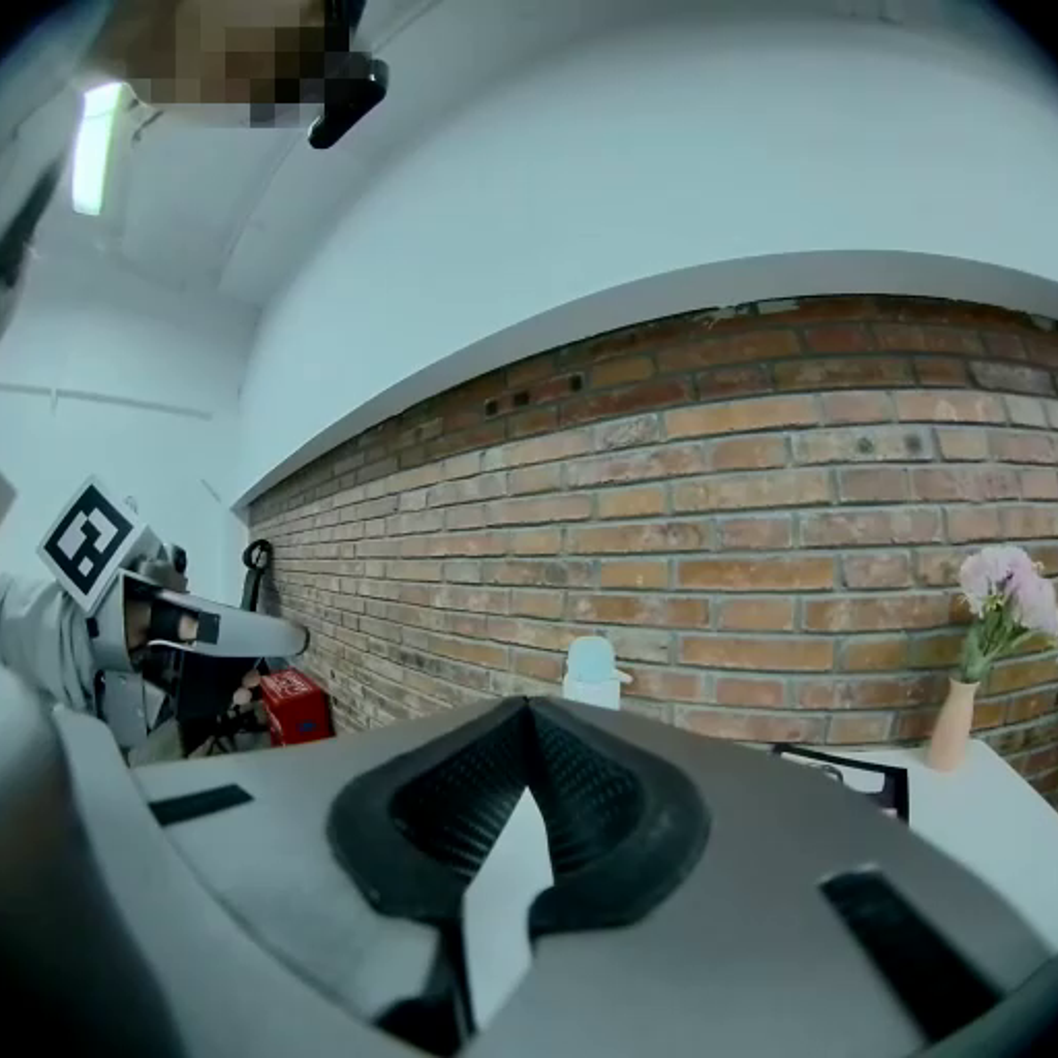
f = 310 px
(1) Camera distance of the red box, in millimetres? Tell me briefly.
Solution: Roughly 910 millimeters.
